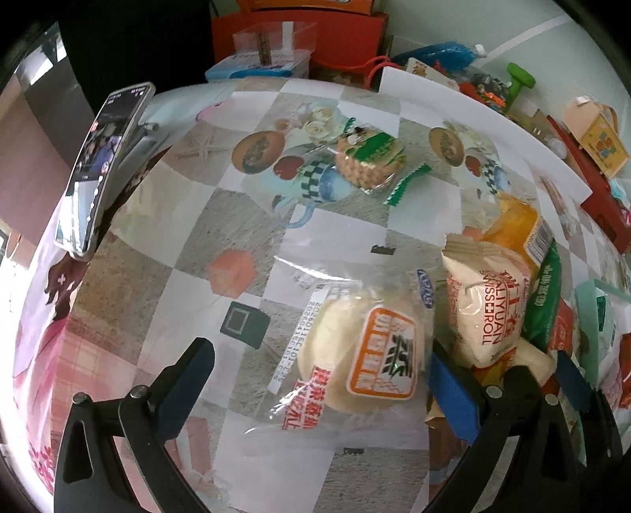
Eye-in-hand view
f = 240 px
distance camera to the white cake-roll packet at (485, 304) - 3.2 in
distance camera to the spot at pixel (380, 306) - 3.0 in
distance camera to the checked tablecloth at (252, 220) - 5.9 in
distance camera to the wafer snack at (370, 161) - 5.8 in
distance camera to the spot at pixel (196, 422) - 4.1 in
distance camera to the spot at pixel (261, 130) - 7.2 in
